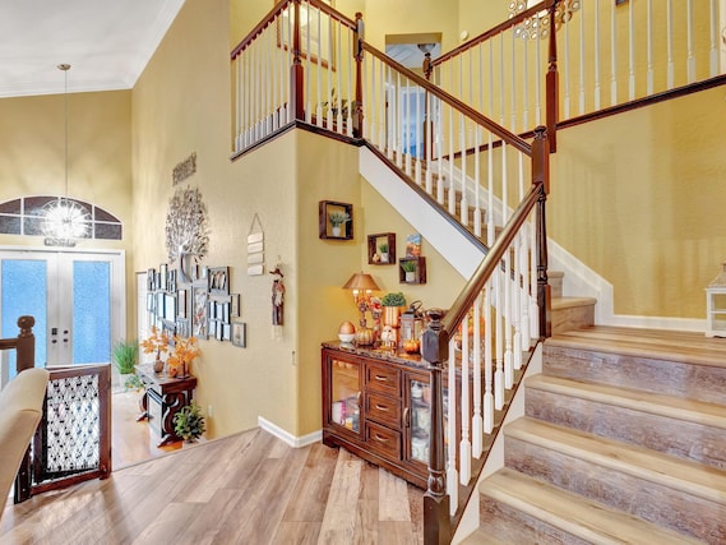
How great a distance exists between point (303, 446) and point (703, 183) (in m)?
3.41

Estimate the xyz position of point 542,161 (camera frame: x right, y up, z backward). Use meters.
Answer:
(1.06, 0.65, -2.30)

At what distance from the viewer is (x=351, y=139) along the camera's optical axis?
3522 mm

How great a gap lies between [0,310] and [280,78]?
5.70m

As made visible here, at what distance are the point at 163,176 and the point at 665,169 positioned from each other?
617 centimetres

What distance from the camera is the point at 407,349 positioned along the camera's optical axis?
2.72 m

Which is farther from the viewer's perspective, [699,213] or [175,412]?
[175,412]

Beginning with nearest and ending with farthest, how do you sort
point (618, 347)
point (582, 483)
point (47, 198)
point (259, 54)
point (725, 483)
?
point (725, 483) → point (582, 483) → point (618, 347) → point (259, 54) → point (47, 198)

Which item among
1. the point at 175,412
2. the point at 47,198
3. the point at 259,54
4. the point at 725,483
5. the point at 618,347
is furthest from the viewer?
the point at 47,198

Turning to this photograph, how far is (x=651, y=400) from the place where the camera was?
5.78 ft

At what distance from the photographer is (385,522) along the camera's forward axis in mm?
2174

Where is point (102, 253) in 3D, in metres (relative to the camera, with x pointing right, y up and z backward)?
(-4.47, 0.33, -6.87)

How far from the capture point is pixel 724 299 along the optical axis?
2.35m

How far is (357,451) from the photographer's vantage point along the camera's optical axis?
288 cm

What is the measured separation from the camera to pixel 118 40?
5904mm

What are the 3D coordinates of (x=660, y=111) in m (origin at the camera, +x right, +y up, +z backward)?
(2.06, 1.11, -2.69)

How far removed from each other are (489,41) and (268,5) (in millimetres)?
2546

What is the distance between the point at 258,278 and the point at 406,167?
5.57 feet

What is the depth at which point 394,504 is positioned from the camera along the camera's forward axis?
2.34m

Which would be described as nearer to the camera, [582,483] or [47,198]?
[582,483]

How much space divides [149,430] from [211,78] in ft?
14.7

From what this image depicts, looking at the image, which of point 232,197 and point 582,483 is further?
point 232,197

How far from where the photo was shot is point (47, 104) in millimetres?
6423
